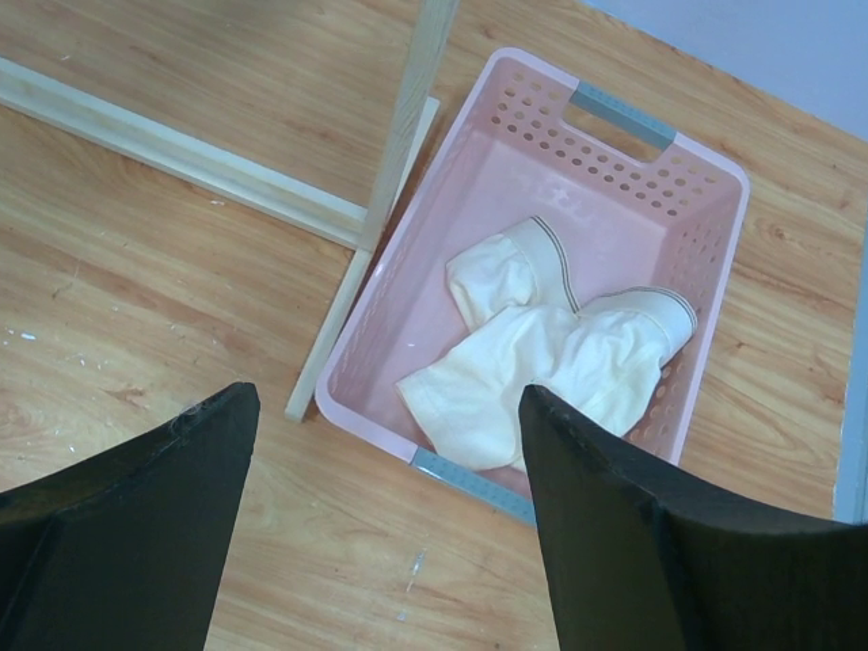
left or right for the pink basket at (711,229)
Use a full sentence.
In the photo, the pink basket at (711,229) is found to the right of the gripper.
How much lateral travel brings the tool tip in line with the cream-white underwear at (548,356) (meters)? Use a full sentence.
The lateral offset of the cream-white underwear at (548,356) from the gripper fingertips is 0.093 metres right.
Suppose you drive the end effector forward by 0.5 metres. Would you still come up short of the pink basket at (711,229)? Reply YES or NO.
NO
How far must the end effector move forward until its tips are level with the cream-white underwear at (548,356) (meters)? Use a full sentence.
The forward offset of the cream-white underwear at (548,356) from the gripper's fingertips along the tool axis is 0.144 metres.
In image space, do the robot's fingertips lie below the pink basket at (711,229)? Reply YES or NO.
YES.
